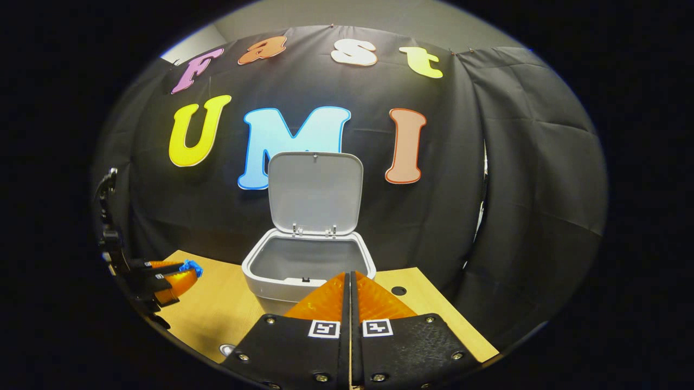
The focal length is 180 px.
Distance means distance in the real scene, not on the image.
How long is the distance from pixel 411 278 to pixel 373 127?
0.63 metres

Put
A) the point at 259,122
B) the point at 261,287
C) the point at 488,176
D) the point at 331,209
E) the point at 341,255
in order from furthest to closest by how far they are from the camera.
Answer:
the point at 488,176 → the point at 259,122 → the point at 341,255 → the point at 331,209 → the point at 261,287

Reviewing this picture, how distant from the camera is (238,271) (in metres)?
0.51

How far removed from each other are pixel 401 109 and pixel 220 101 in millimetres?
638

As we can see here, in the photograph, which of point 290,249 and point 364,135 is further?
point 364,135

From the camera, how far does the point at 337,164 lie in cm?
31.7

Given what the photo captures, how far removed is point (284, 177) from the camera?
0.32 metres

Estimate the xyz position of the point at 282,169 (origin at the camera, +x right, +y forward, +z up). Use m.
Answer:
(-0.128, 0.312, 0.066)

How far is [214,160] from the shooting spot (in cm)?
42.9

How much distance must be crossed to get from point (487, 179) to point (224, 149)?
0.93 metres

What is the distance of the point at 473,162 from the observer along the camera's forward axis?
528 millimetres

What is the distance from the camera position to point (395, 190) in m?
0.57

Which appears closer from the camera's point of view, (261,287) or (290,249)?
(261,287)

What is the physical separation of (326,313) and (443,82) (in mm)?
879

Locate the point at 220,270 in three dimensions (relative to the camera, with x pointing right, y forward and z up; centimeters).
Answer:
(-49.3, 47.7, -30.9)

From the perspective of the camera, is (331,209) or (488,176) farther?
(488,176)

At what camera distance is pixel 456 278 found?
2.041ft

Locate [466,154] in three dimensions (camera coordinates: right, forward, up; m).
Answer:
(0.455, 0.534, 0.199)

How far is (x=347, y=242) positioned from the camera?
1.224 feet

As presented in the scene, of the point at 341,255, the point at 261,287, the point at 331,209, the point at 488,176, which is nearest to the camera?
the point at 261,287

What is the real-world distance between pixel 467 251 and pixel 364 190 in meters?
0.55

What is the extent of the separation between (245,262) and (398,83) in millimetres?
740

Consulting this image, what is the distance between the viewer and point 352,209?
0.36 metres
